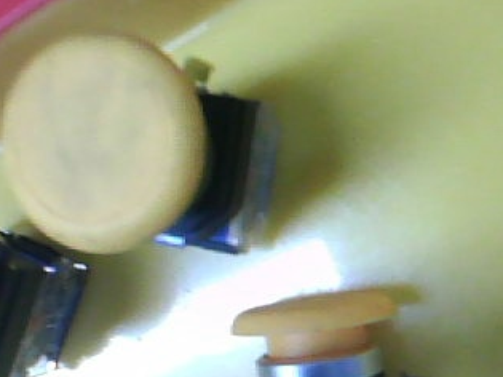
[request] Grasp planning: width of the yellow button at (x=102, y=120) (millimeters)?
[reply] Around 37 mm, I'd say.
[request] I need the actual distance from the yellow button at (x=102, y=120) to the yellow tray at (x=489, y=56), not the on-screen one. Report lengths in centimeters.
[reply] I'd say 10.2 cm.
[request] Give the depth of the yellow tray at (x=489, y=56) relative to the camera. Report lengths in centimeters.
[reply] Close to 18.8 cm.
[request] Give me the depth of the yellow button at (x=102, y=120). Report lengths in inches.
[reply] Roughly 5.3 in from the viewpoint.
